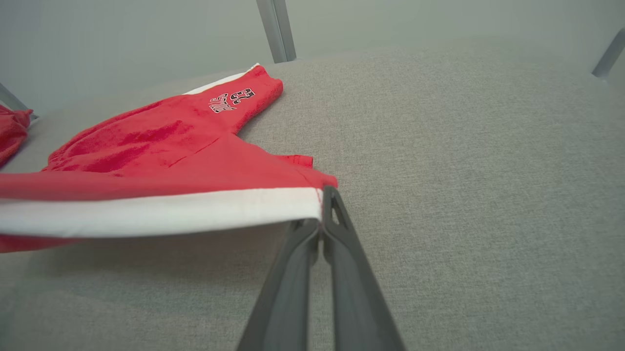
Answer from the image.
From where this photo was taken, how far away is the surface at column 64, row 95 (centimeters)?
The surface at column 64, row 95 sits about 81.4 centimeters away.
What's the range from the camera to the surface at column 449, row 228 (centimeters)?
The surface at column 449, row 228 sits about 18.5 centimeters away.
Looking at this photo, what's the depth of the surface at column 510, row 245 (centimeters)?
Estimated at 17.0 centimeters.
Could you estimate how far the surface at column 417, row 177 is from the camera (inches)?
It's roughly 8.5 inches from the lens.
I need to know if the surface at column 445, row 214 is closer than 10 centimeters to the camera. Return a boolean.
false
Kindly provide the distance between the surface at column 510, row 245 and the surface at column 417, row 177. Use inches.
Roughly 3.2 inches in a straight line.
